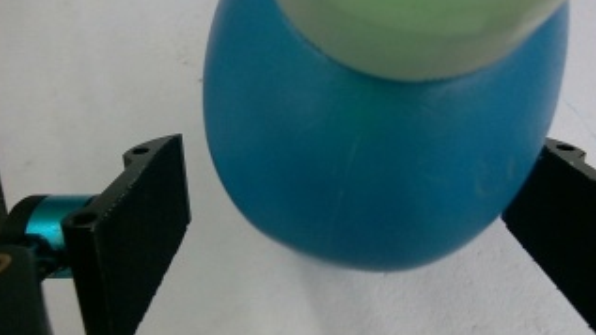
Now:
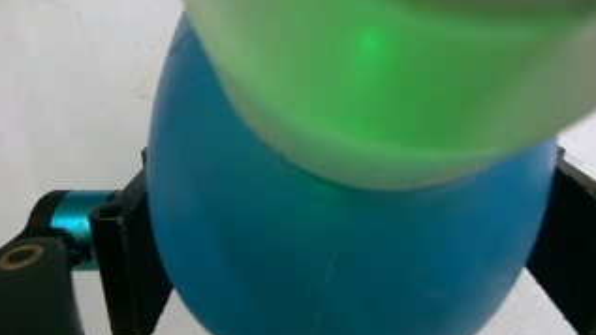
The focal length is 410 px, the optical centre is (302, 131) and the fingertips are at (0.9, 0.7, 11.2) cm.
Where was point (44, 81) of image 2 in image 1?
[96, 45]
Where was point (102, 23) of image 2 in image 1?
out of view
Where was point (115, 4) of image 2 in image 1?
out of view
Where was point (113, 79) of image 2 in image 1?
[159, 46]
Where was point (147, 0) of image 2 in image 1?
out of view
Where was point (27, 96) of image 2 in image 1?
[80, 58]
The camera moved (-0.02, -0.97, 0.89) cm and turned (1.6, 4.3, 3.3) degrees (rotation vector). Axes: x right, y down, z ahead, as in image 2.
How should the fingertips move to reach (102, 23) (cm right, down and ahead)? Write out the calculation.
Match in image 1: out of view, so can't triangulate
Estimated depth ≈ 23.8 cm
Right of the camera = (x - centre x) * depth / focal length = (102 - 302) * 23.8 / 410 = -11.6 cm
Down from the camera = (y - centre y) * depth / focal length = (23 - 131) * 23.8 / 410 = -6.3 cm
Offset = (right, down, depth) - fingertips = (-11.6, -6.3, 23.8) - (0.9, 0.7, 11.2) = (-12.5, -7.0, 12.6) cm
Between the fingers? no
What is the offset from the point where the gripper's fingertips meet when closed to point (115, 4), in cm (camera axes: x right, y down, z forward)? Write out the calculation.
Match in image 1: out of view, so can't triangulate
Estimated depth ≈ 24.2 cm
Right of the camera = (x - centre x) * depth / focal length = (115 - 302) * 24.2 / 410 = -11.0 cm
Down from the camera = (y - centre y) * depth / focal length = (4 - 131) * 24.2 / 410 = -7.5 cm
Offset = (right, down, depth) - fingertips = (-11.0, -7.5, 24.2) - (0.9, 0.7, 11.2) = (-11.9, -8.2, 13.0) cm
Between the fingers? no
